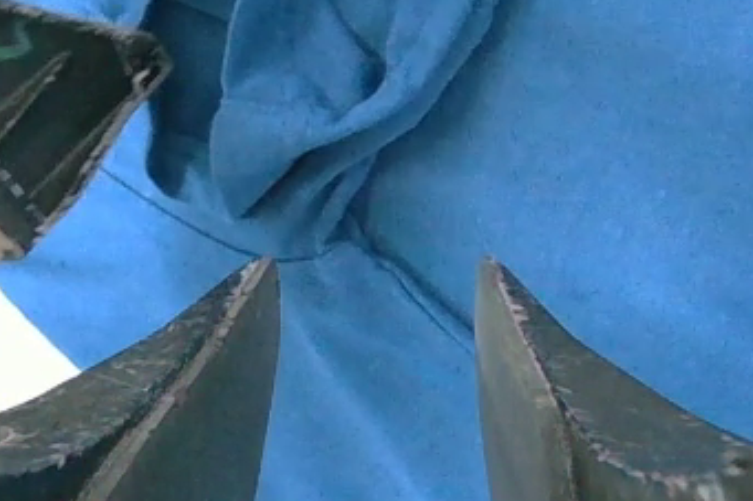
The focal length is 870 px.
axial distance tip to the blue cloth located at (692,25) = 8.0 cm
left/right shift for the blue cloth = 7.4 cm to the right
